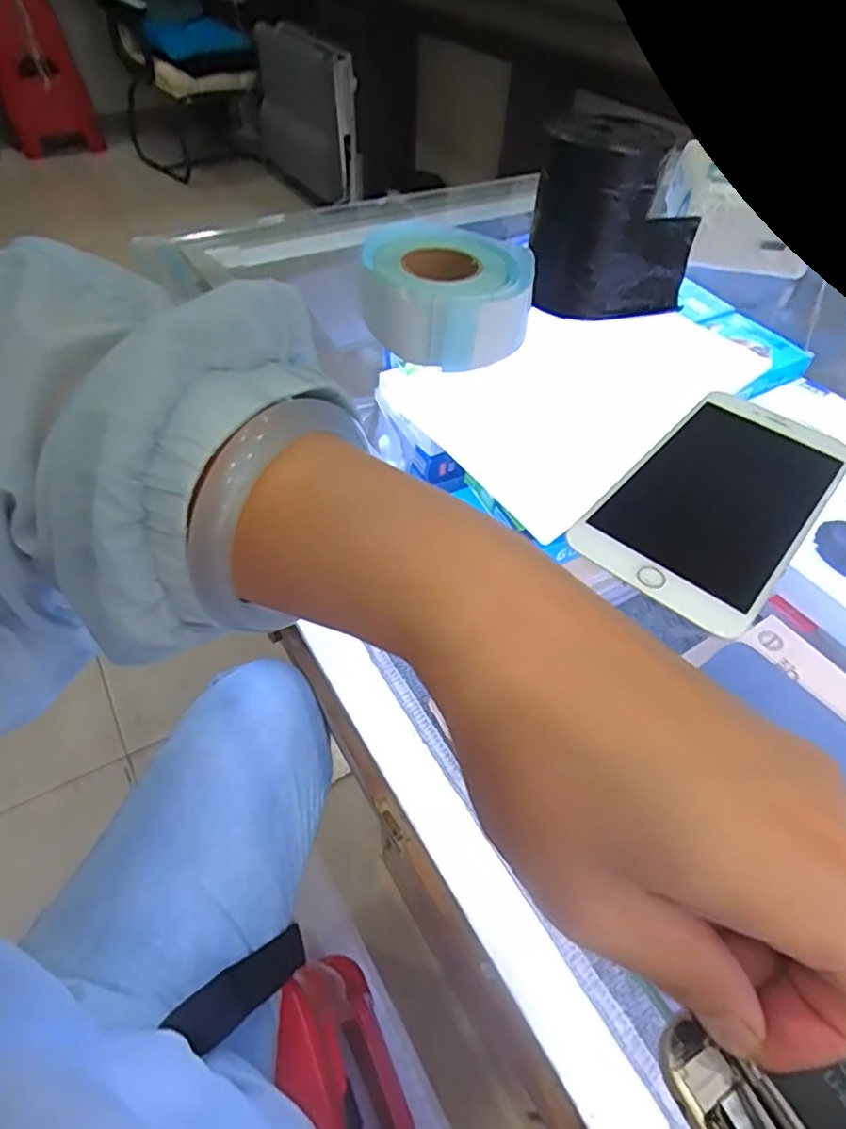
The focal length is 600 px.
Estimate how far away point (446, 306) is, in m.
0.319
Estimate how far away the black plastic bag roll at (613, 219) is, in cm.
35.3
